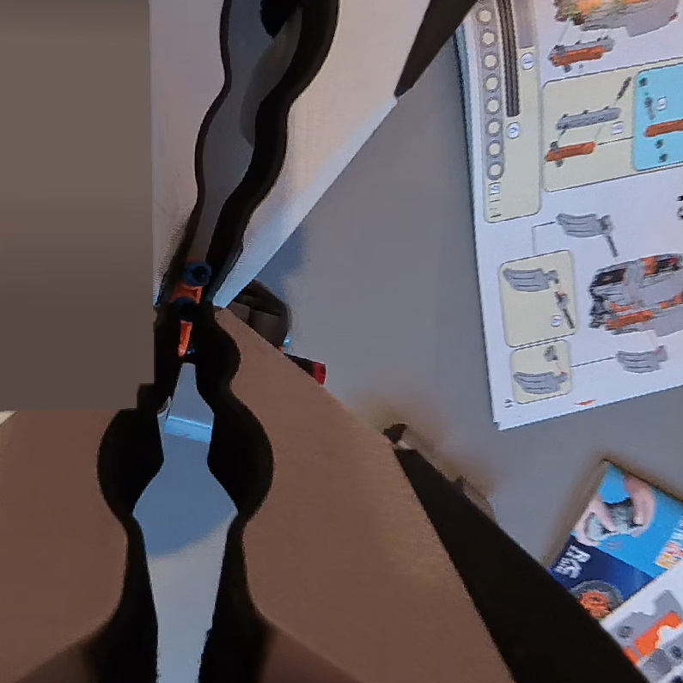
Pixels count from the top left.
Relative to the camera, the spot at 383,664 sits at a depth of 69 mm.
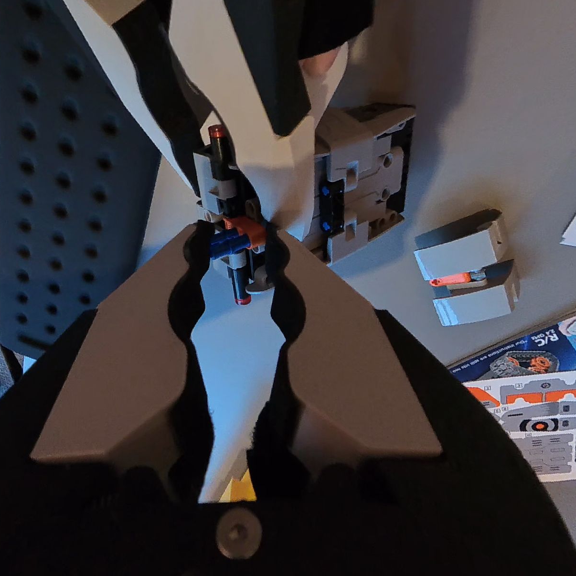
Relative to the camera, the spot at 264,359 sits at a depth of 320 mm.
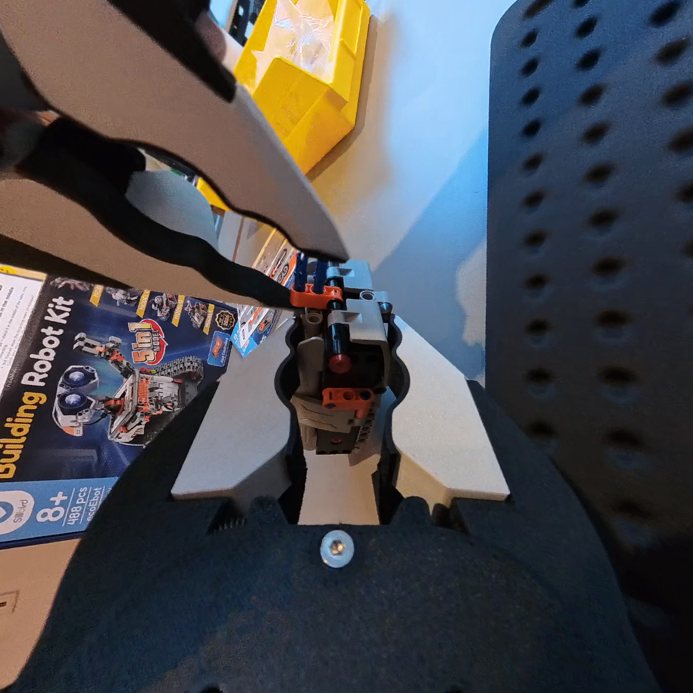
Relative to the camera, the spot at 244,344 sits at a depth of 415 mm.
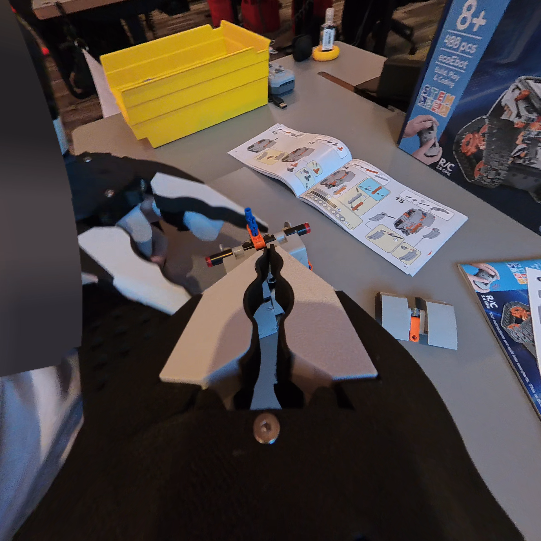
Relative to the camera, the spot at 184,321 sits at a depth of 83 mm.
